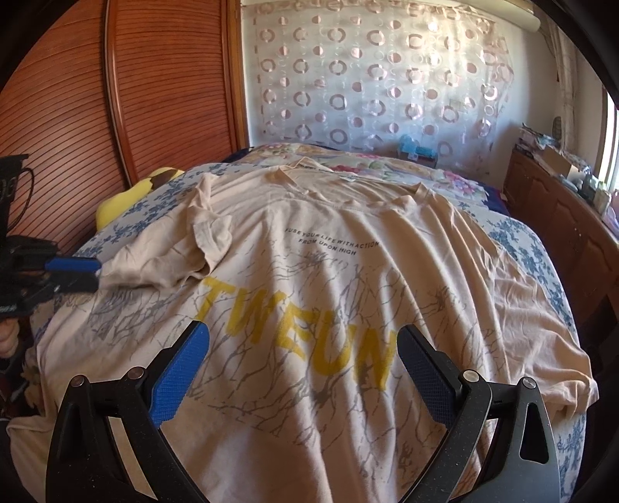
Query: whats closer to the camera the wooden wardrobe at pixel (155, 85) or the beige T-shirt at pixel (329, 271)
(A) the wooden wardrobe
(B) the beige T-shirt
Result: B
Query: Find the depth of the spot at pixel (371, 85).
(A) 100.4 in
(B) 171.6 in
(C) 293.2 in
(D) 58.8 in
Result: D
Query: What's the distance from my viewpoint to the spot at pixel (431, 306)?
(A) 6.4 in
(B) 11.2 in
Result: A
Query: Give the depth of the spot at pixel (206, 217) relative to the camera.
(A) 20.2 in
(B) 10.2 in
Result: B
